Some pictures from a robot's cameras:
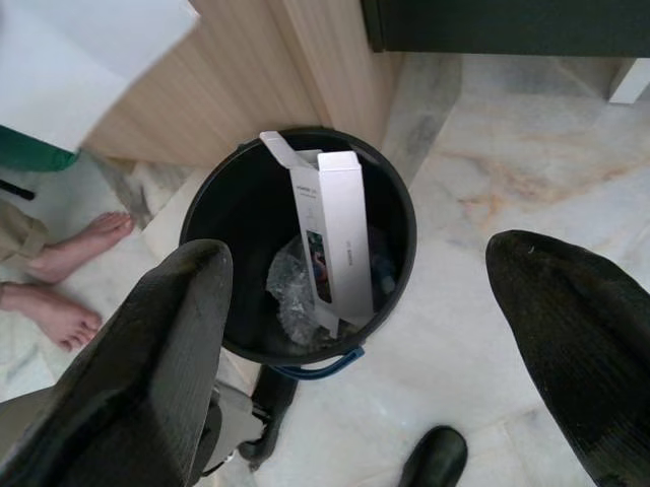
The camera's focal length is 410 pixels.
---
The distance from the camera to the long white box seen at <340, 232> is 55.5 cm.
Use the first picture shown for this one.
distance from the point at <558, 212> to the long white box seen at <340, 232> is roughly 37.9 cm
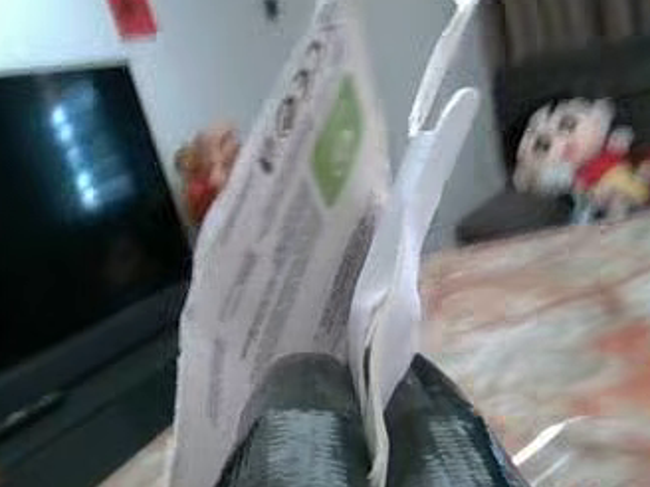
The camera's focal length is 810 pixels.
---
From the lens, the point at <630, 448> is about 40.6 cm away.
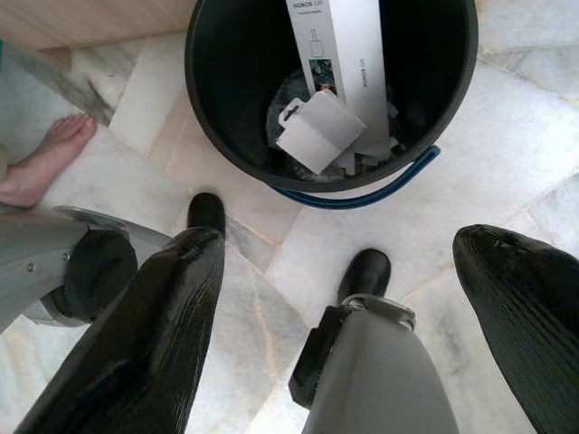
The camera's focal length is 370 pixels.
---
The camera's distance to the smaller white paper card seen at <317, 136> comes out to 53.0 cm.
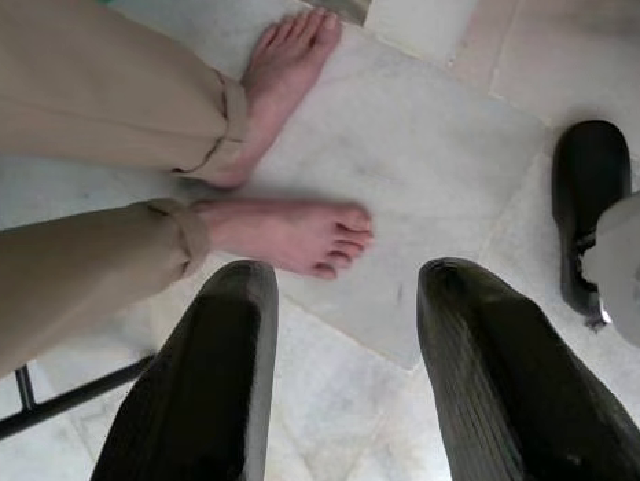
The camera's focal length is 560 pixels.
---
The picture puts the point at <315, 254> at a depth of 65.0 cm.
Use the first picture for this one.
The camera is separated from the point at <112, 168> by 95.4 cm.
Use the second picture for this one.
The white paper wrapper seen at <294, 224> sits 11.7 cm from the camera.
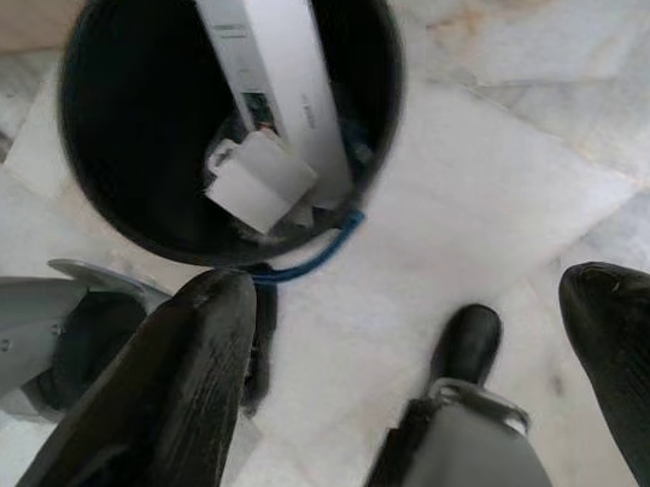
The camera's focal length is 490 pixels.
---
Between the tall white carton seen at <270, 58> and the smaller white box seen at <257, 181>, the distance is 14.8 cm.
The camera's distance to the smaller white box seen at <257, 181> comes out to 55.4 cm.
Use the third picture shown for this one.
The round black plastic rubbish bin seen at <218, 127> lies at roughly 43.4 cm from the camera.
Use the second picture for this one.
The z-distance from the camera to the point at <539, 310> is 67.6 cm.
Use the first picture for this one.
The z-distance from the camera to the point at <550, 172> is 67.8 cm.
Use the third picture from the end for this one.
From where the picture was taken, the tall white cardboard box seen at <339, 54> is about 44.7 cm away.
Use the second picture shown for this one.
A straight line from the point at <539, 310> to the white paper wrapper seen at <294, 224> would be 59.2 cm long.
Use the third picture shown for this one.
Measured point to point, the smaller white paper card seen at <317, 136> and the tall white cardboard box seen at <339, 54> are 12.0 cm apart.
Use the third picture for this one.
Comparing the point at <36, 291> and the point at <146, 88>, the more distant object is the point at <146, 88>.
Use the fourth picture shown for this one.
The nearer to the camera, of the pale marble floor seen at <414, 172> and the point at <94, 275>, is the point at <94, 275>.
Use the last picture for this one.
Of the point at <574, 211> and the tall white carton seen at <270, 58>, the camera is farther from the point at <574, 211>.
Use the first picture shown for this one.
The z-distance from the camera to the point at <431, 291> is 67.7 cm.
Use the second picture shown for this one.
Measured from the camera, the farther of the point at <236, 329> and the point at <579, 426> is the point at <579, 426>.
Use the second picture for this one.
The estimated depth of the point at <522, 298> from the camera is 72.1 cm.
